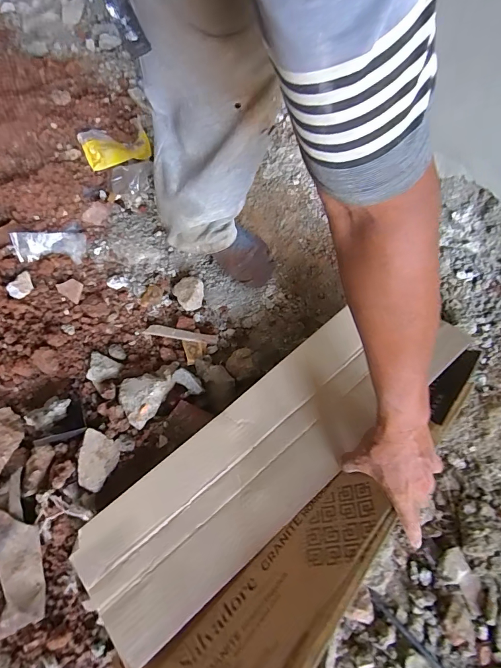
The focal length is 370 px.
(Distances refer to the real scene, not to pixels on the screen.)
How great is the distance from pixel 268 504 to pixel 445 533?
0.261 m

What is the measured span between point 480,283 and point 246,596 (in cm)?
65.8

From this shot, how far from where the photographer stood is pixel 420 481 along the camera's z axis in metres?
0.407

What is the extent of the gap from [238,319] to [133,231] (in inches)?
11.48

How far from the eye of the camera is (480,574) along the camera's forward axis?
496 millimetres

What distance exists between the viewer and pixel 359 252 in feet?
0.943

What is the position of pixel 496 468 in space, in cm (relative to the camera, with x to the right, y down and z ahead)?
(38.7, 21.2, 58.3)

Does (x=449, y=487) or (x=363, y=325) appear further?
(x=449, y=487)

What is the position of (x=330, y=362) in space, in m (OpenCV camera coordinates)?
(0.121, 0.043, 0.560)

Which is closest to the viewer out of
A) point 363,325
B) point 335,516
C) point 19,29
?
point 363,325

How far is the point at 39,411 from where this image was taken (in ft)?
1.870

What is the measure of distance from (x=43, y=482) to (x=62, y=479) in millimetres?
37

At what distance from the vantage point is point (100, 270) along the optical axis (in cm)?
72.4

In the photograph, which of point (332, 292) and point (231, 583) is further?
point (332, 292)

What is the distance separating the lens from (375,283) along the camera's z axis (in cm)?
28.4

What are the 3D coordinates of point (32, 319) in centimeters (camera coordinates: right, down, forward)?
(-39.2, -2.7, 66.4)

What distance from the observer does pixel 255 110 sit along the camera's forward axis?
41.1cm

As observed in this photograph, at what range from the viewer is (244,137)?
0.441m

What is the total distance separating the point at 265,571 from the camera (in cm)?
44.7

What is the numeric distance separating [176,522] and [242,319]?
353mm

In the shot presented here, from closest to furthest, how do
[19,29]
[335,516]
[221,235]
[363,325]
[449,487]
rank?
[363,325]
[335,516]
[449,487]
[221,235]
[19,29]

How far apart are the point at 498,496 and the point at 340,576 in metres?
0.318

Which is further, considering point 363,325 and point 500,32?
point 500,32
